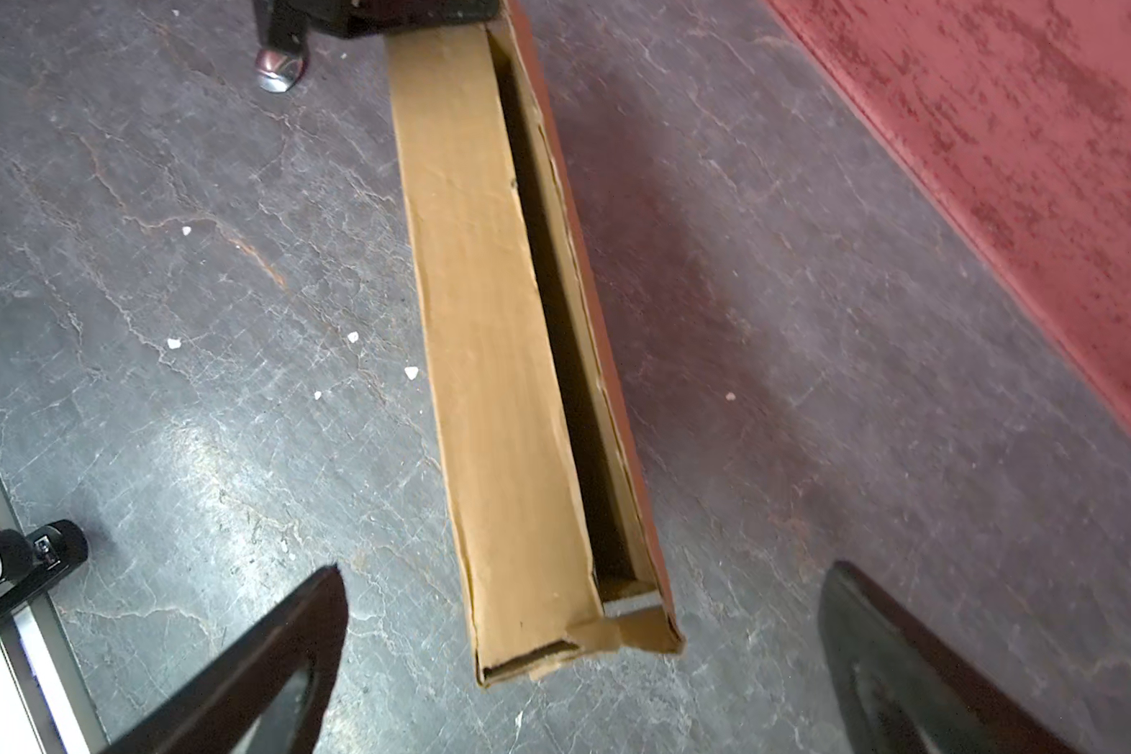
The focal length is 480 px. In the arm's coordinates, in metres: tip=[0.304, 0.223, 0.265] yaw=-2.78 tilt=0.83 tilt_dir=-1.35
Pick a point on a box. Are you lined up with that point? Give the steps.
Box: pixel (562, 573)
Going straight down, the gripper lands at: (541, 559)
Offset right in the image ~ 0.008 m
Offset up in the image ~ -0.004 m
Image right, in the arm's axes = (cos(yaw), sin(yaw)) = (cos(-2.78), sin(-2.78)) = (-0.935, -0.354)
Image up, in the arm's axes = (-sin(yaw), cos(yaw)) = (0.354, -0.935)
Move = offset right * image right + offset up * image up = 0.008 * (-0.935, -0.354) + (-0.004) * (0.354, -0.935) = (-0.009, 0.001) m
Goal = tip + move = (0.304, 0.223) + (-0.009, 0.001) = (0.295, 0.224) m
Distance to move = sqrt((-0.009)**2 + 0.001**2) = 0.009 m
Lined up (within 0.02 m)? 0.009 < 0.02, so yes
